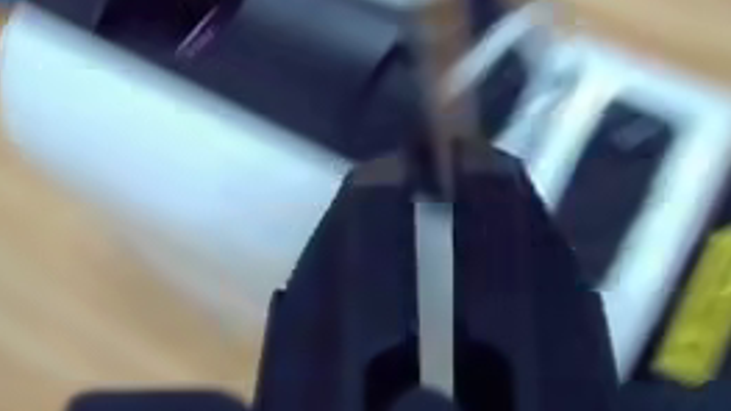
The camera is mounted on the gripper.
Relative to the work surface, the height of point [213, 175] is 20.9 centimetres.
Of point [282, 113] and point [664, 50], point [282, 113] is higher.
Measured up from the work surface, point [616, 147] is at 22.3 centimetres.
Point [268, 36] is 22.2 centimetres above the work surface.
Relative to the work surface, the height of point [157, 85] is 21.7 centimetres.
